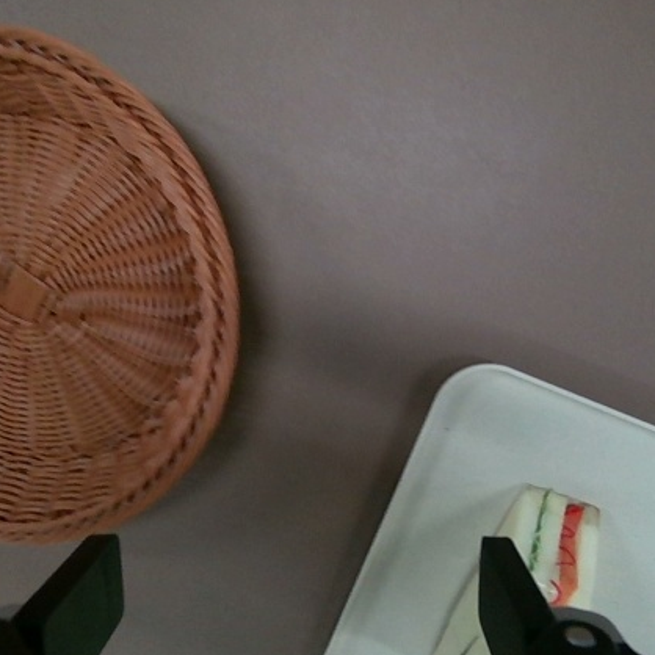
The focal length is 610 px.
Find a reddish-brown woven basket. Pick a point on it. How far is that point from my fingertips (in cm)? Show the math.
Where the fingertips would meet: pixel (305, 542), depth ≈ 16.3 cm
Reddish-brown woven basket: pixel (41, 293), depth ≈ 37.8 cm
Ahead = object depth - fingertip depth = 37.8 - 16.3 = 21.5 cm
Right of the fingertips ≈ -18.1 cm
Down from the fingertips ≈ -8.6 cm
Straight-line distance = √(ahead² + right² + down²) = √(21.5² + (-18.1)² + (-8.6)²) = 29.4 cm
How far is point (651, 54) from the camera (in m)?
0.332
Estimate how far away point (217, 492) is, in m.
0.404
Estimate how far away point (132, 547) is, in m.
0.418
